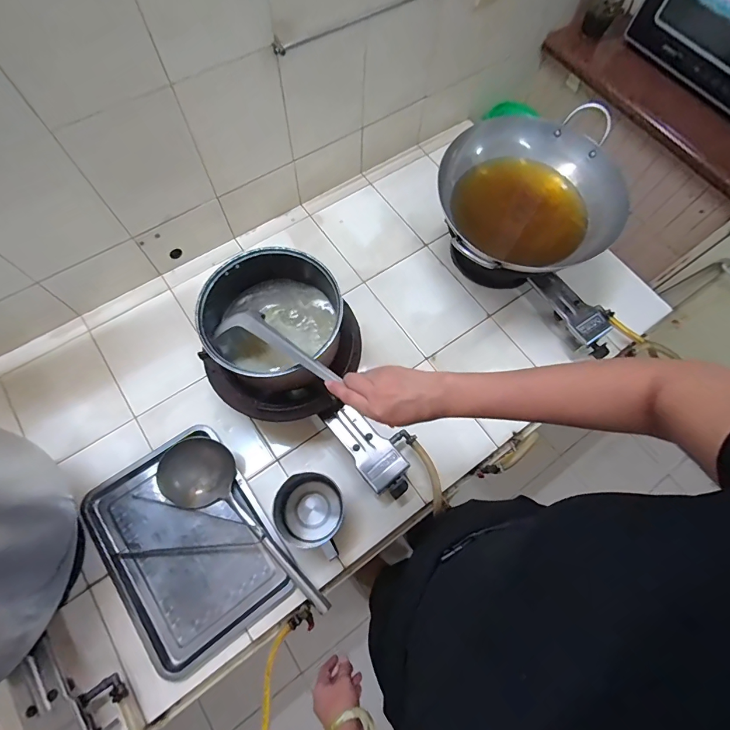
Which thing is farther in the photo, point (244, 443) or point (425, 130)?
point (425, 130)

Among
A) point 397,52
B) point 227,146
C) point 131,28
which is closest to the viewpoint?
point 131,28

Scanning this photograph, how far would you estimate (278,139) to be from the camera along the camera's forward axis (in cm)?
86.4

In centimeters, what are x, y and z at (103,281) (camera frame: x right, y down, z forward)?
(-58.4, -18.6, 88.1)

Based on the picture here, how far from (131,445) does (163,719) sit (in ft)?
1.62

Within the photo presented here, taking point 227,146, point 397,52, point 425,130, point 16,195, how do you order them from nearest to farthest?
1. point 16,195
2. point 227,146
3. point 397,52
4. point 425,130

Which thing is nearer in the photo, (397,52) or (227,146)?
(227,146)

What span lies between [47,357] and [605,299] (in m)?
1.38

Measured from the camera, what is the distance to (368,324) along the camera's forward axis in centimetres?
92.9

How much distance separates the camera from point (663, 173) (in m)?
1.13

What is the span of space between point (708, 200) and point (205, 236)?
49.93 inches

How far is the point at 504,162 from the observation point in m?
0.85

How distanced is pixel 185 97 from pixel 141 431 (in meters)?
0.64

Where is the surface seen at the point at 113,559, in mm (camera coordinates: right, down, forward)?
(-465, 359, 728)

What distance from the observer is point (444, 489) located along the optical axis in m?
0.86

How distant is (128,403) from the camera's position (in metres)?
0.85

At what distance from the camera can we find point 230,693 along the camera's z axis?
3.837 feet

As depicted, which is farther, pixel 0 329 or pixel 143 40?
pixel 0 329

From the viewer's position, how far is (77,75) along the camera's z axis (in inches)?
22.68

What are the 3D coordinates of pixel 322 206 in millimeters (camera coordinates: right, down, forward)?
(-115, -423, 1051)

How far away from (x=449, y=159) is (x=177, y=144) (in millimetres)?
531

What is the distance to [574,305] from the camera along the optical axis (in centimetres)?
88.3

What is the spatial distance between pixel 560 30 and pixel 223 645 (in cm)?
168.0
